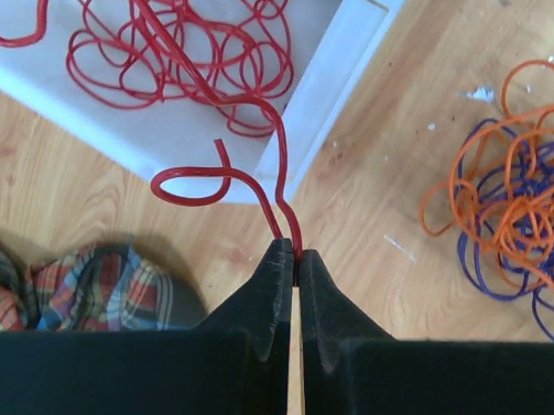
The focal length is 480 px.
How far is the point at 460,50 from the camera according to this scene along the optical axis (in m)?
0.22

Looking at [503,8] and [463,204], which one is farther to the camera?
[463,204]

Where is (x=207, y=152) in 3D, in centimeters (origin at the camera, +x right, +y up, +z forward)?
(-3.2, 2.6, 22.6)

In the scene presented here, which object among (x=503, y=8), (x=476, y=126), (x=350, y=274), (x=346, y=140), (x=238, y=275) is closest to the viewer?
(x=503, y=8)

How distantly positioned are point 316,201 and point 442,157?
7.3 cm

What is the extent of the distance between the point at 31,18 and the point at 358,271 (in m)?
0.22

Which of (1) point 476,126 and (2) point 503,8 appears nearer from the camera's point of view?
(2) point 503,8

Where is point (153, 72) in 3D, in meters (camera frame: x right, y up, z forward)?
(-0.065, 0.072, 0.252)

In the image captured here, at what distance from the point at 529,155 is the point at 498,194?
0.03 m

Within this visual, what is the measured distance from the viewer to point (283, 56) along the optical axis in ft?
0.80

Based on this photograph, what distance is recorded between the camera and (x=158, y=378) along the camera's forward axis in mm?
33

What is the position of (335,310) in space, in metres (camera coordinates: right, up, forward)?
(0.011, -0.020, 0.092)

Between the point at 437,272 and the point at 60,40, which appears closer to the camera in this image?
the point at 60,40

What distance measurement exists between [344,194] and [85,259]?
0.561ft

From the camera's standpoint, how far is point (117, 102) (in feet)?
0.73

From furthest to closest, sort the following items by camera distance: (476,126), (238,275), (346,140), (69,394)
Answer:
(238,275), (346,140), (476,126), (69,394)

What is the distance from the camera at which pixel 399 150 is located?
0.25m

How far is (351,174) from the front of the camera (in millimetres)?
260

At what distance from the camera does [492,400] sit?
0.03 meters

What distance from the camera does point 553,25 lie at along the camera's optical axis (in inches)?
8.10

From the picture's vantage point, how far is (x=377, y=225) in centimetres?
26.7

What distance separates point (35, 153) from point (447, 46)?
26.2 cm

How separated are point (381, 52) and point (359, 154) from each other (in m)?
0.05
